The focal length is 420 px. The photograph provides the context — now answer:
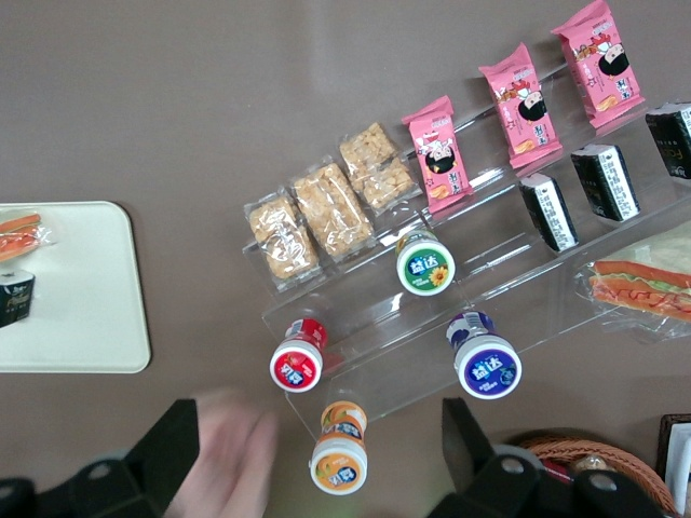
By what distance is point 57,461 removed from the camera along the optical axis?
2.299 feet

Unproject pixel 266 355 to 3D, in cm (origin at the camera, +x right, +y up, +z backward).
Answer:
(-12.7, -14.5, -62.8)

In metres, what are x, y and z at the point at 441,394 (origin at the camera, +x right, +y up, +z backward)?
(0.137, -0.204, -0.628)

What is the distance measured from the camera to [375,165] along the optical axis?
0.514 meters

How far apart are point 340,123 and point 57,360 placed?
0.574 meters

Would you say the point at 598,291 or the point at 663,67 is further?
the point at 663,67

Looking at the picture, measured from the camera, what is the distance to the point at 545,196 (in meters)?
0.409

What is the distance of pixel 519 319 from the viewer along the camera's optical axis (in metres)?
0.509

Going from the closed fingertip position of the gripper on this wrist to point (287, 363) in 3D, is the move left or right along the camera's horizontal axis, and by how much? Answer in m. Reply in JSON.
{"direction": "left", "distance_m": 0.057}

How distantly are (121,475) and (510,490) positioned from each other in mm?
87

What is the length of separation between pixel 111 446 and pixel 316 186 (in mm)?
562

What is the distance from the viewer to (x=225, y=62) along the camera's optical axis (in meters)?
0.532

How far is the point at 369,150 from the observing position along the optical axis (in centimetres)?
51.5

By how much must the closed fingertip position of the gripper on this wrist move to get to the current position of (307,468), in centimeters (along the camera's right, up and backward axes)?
(-6.0, -28.6, -51.6)

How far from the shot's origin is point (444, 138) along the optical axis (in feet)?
1.558

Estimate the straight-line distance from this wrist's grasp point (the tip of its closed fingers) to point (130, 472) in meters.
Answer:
0.070

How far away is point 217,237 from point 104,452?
432 millimetres

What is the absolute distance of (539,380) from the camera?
60.7cm

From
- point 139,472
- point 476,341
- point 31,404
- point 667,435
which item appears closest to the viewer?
point 139,472

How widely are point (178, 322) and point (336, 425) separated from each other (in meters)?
0.322

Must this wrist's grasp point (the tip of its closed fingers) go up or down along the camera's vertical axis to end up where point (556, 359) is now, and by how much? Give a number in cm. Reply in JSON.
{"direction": "down", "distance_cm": 9.2}

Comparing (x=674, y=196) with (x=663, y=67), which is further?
(x=663, y=67)

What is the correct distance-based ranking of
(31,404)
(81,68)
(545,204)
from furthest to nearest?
(31,404), (81,68), (545,204)

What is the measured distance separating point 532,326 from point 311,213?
11.80 inches

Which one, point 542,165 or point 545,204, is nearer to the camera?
point 545,204

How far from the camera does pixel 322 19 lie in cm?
51.3

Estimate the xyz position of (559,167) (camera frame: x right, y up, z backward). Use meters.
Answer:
(0.243, 0.107, -0.481)
